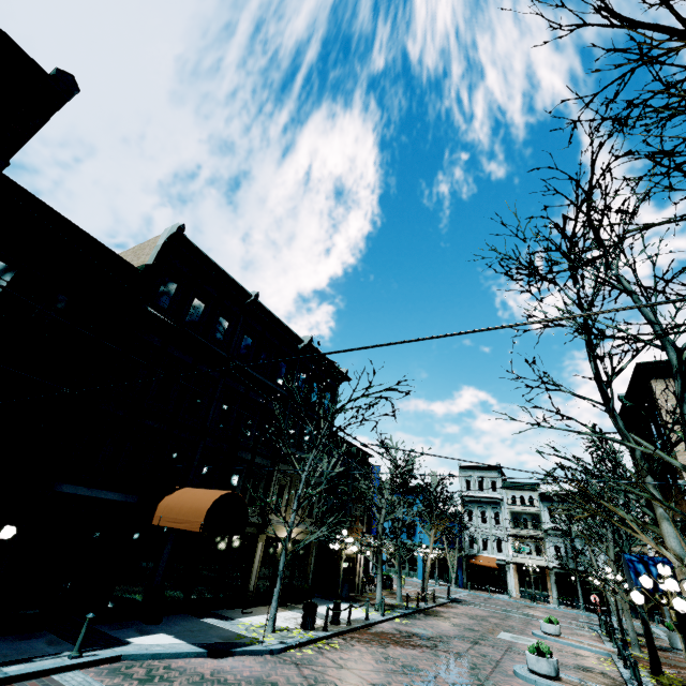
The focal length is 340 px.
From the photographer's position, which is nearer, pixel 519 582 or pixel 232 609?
pixel 232 609

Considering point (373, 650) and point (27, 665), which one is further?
point (373, 650)

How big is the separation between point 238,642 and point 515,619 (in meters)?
22.8

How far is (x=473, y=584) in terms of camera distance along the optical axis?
40812 mm

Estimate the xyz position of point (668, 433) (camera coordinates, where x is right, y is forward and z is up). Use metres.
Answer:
(9.57, 10.09, -2.67)

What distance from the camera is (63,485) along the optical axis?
34.6 ft

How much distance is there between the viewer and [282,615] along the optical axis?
50.5 ft

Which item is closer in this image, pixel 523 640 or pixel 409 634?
pixel 409 634

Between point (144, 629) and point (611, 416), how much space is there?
53.1 feet

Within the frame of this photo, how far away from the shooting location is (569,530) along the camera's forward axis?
1411 inches

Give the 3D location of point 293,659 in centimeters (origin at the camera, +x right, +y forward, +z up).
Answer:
(-156, 1073, -991)

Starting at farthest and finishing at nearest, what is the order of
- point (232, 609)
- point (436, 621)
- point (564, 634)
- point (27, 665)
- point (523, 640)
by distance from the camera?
point (564, 634)
point (436, 621)
point (523, 640)
point (232, 609)
point (27, 665)

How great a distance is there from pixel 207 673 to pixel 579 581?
40105mm

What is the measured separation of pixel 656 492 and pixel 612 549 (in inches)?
599

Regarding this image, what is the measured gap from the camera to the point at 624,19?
355 centimetres

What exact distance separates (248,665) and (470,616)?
1925 cm

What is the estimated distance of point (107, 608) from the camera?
36.9ft

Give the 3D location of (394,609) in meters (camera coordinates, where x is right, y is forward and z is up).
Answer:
(3.15, 20.77, -16.13)

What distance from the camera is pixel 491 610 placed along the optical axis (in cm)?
2688

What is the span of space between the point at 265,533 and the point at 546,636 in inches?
657

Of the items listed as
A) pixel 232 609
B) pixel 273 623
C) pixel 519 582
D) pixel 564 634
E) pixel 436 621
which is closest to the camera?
pixel 273 623

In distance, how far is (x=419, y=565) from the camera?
44.1 meters

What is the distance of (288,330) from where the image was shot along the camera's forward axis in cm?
2112
